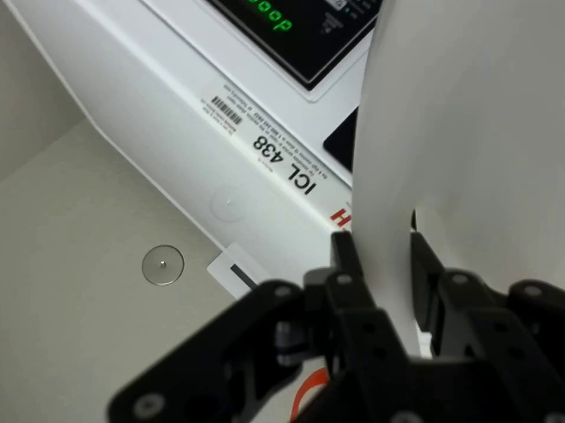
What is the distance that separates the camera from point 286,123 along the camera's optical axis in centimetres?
35.0

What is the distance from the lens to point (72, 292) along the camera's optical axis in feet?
3.490

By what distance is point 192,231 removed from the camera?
1.138 meters

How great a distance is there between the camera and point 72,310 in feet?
3.456

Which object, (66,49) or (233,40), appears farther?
(66,49)

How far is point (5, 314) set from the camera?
1031mm

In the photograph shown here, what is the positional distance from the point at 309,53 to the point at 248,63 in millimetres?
51

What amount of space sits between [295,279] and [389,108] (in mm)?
432

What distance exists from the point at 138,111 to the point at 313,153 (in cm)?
30.2

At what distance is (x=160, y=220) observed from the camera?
1.136 meters

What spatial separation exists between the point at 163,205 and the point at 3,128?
39.0 centimetres

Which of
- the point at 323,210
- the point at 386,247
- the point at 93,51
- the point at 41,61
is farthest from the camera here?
the point at 41,61

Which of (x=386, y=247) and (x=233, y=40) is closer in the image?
(x=386, y=247)

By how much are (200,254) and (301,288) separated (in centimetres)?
102.9

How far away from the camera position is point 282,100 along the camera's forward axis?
1.159 ft

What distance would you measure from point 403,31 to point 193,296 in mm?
1023

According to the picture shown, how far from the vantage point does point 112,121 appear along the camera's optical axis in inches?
31.00

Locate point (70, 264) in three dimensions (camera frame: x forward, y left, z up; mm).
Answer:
(1081, 520, -130)

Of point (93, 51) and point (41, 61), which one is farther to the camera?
point (41, 61)

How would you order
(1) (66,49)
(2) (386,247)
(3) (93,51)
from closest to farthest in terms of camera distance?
1. (2) (386,247)
2. (3) (93,51)
3. (1) (66,49)

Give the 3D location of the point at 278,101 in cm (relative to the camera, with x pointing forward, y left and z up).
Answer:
(35.3, 0.3, 9.0)

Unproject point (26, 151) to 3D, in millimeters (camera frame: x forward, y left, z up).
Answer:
(1099, 637, 151)

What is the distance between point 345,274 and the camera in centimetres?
12.8
